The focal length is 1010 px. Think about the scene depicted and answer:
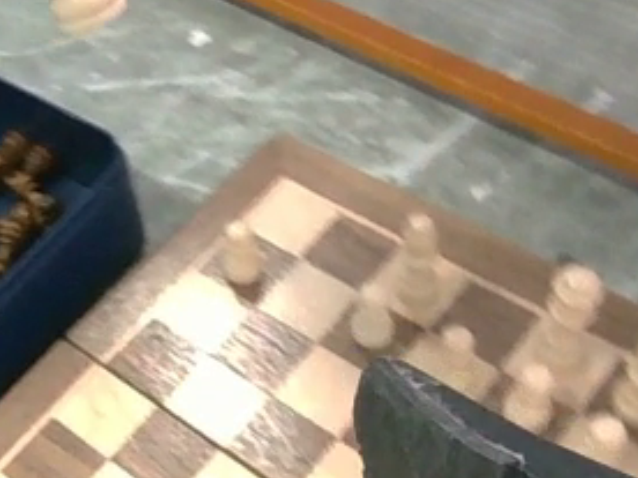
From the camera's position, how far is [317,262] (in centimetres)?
42.9

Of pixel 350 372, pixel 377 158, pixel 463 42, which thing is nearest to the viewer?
pixel 350 372

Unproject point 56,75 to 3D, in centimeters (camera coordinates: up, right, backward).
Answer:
(9.2, -14.7, -54.7)

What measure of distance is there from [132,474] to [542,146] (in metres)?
0.251

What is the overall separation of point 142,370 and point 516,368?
14.2 centimetres

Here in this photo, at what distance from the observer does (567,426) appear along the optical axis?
0.380 metres

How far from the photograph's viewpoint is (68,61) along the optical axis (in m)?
0.553

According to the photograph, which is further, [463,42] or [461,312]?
[463,42]

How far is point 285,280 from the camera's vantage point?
423 millimetres

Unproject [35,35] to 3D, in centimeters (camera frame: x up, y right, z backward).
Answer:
(11.9, -16.5, -56.9)

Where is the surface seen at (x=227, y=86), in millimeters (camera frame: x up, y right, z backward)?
(81, -50, -535)

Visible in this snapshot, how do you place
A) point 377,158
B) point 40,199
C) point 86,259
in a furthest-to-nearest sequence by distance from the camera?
1. point 377,158
2. point 40,199
3. point 86,259

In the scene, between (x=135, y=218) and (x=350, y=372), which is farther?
(x=135, y=218)

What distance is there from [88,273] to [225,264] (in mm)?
59

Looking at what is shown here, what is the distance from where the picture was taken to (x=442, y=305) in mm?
414

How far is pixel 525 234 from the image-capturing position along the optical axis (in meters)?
0.468

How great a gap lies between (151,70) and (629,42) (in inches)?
9.48

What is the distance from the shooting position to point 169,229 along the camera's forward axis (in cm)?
47.4

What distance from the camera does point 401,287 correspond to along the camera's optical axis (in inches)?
16.25

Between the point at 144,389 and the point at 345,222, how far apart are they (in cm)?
11.5

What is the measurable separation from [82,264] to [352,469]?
0.141 metres

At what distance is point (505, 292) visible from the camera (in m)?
0.418

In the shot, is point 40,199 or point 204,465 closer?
point 204,465
